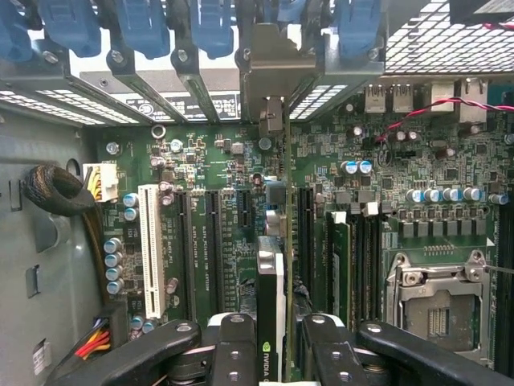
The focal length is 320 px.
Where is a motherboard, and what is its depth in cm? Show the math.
Location: (395, 219)
Opposite edges: (102, 208), (497, 238)
Size in the image = √((497 − 102)² + (238 − 208)²) = 396 px
Real size ≈ 27.5 cm
Depth = focal length × real size ÷ size in the image = 320 × 27.5 ÷ 396 = 22.2 cm
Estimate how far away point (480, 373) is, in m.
0.077
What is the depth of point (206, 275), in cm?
21.6
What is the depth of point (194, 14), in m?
0.086
